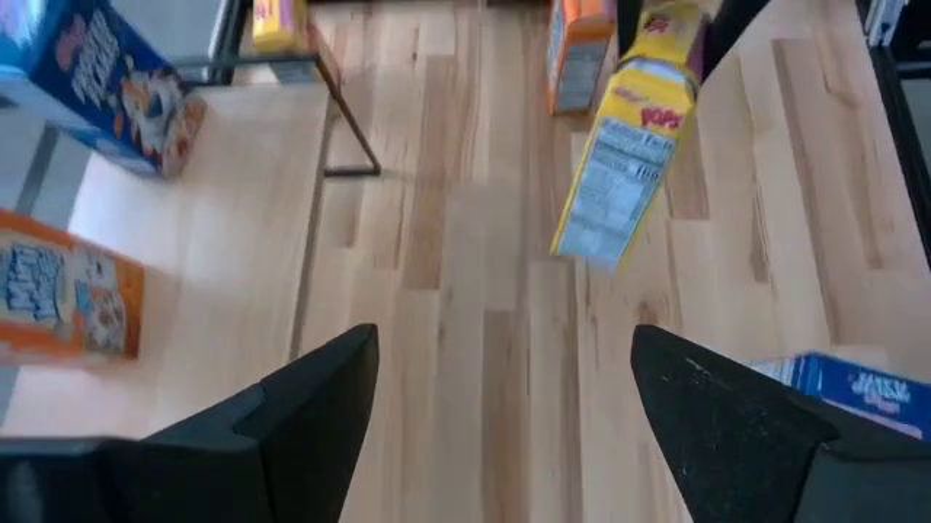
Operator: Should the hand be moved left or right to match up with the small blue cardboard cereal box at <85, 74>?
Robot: Left.
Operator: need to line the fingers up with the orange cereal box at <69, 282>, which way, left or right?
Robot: Left.
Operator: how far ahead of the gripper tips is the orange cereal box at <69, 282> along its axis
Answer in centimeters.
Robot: 16.1 centimeters.
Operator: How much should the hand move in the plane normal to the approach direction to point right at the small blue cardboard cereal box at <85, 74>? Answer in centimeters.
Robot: 24.1 centimeters to the left, 6.8 centimeters up.
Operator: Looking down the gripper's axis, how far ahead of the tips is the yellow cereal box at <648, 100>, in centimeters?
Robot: 11.7 centimeters.
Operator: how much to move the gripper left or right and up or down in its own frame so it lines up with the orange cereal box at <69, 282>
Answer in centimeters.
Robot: 25.0 centimeters to the left, 5.0 centimeters down.
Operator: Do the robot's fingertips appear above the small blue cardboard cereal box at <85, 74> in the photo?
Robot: No.
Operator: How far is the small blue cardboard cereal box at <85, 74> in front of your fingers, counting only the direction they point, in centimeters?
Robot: 20.5 centimeters.
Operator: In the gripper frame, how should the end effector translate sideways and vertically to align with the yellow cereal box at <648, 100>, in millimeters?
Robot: 66 millimeters to the right, 53 millimeters up.
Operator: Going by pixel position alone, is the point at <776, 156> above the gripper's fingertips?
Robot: Yes.
